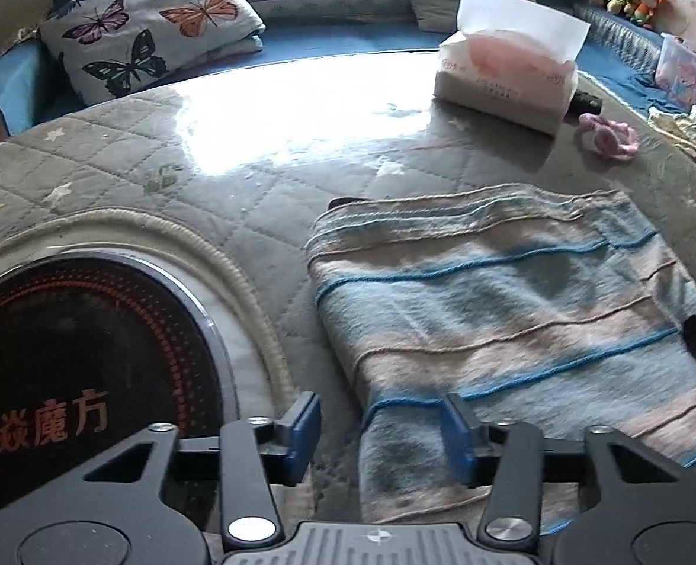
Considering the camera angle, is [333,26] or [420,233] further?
[333,26]

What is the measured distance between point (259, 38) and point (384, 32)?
468 millimetres

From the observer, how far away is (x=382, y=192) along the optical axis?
28.3cm

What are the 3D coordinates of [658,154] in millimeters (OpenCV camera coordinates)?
(317, -136, 357)

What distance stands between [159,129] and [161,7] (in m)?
1.098

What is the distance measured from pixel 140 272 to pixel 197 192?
0.231 feet

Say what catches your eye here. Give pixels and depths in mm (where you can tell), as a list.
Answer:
- grey quilted star-print table cover [112,165]: 301 mm
- blue-and-beige striped woven cloth [526,319]: 186 mm
- round black glass cooktop [53,384]

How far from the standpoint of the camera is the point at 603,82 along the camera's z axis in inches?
50.99

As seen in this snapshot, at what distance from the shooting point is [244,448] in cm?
8.8

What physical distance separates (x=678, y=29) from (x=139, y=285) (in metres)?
2.260

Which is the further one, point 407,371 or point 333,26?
point 333,26

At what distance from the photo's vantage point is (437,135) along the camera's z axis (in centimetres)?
33.2

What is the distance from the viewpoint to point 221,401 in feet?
0.620

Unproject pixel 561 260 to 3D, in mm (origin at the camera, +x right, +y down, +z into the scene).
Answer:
(109, -12, 206)

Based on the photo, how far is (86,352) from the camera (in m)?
0.201

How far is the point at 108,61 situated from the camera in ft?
3.362

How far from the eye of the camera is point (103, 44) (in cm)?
101.1

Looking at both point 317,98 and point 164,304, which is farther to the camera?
point 317,98
